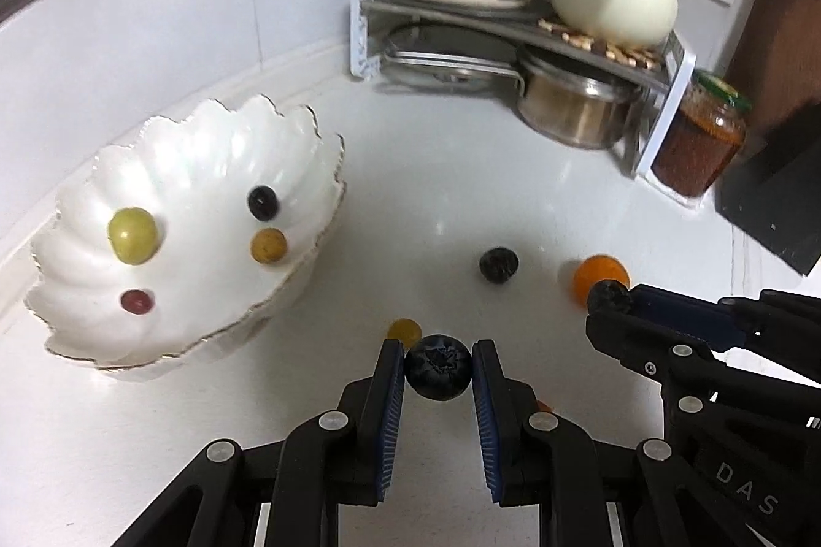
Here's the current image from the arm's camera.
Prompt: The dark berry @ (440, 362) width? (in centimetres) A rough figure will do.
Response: Roughly 2 cm.

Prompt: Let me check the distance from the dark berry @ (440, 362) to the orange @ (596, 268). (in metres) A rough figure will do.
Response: 0.19 m

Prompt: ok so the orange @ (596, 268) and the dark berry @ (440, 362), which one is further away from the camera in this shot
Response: It would be the orange.

